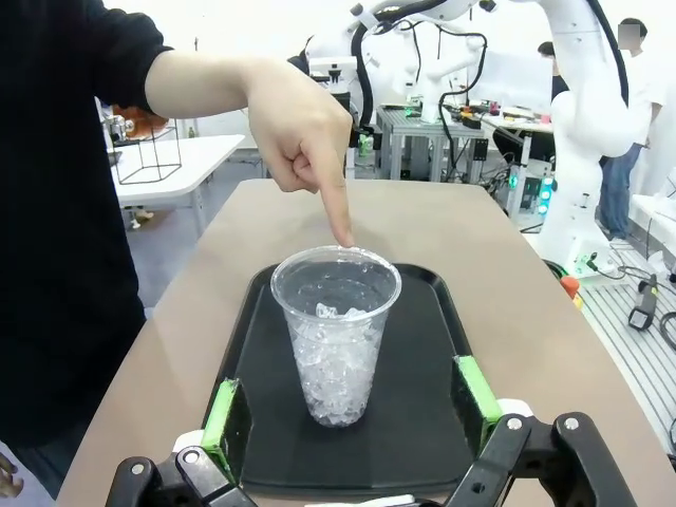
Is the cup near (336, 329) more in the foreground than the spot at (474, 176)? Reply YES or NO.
YES.
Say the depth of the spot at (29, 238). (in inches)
Roughly 12in.
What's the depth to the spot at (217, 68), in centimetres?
I'd say 32cm.
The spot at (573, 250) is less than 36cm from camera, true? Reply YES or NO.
NO.
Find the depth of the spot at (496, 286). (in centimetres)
Depth: 53cm.
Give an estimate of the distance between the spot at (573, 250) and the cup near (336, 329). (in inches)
Approximately 28in.
